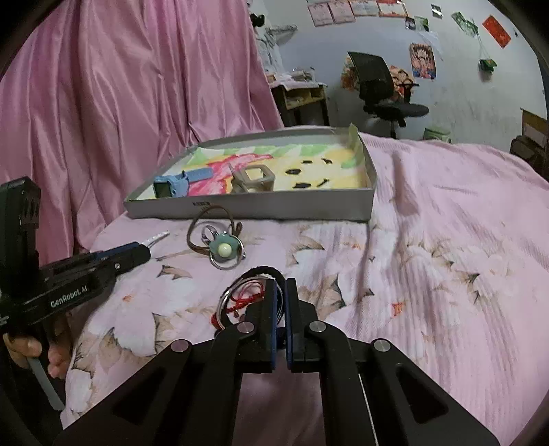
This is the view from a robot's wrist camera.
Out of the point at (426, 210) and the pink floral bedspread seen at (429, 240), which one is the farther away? The point at (426, 210)
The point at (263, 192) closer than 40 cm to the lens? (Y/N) Y
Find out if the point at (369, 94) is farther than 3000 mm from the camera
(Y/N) N
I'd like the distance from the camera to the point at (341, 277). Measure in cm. ~14.4 cm
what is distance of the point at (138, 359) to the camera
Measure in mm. ~92 mm
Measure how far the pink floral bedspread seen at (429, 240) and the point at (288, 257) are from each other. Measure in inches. ~5.1 in
